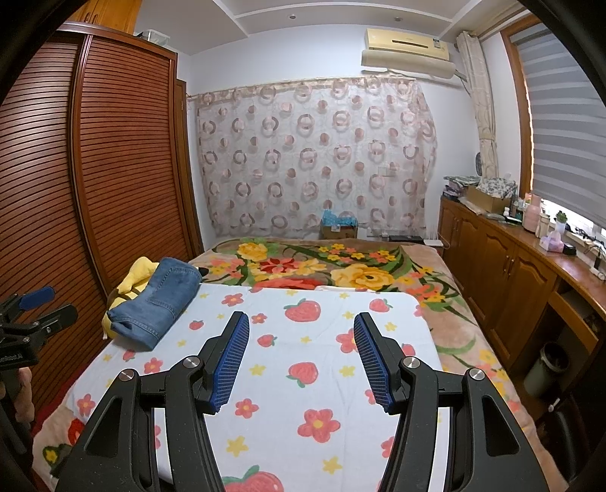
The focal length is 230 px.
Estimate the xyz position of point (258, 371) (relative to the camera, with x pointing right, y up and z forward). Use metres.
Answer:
(-0.077, -0.206, 0.405)

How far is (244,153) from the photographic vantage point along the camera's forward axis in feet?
6.39

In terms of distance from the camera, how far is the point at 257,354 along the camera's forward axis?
17.63 inches

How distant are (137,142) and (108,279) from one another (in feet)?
1.86

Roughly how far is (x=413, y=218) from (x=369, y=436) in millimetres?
2023

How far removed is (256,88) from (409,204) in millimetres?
1706

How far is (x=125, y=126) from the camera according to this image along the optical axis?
644 millimetres

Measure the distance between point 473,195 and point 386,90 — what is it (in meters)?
1.14

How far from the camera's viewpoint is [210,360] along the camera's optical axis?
0.09 metres

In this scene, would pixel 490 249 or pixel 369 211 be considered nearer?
pixel 490 249

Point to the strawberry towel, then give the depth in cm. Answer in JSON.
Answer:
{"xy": [303, 377], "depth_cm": 39.3}

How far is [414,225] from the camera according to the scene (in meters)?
1.98

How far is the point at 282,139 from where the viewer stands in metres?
1.87

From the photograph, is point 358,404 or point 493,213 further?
point 493,213

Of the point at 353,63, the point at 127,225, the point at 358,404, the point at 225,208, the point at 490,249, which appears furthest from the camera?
the point at 225,208

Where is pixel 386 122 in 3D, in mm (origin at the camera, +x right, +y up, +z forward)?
(735, 1171, 1690)

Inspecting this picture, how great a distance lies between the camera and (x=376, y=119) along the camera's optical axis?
66.74 inches

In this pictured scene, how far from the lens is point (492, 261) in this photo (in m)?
1.17
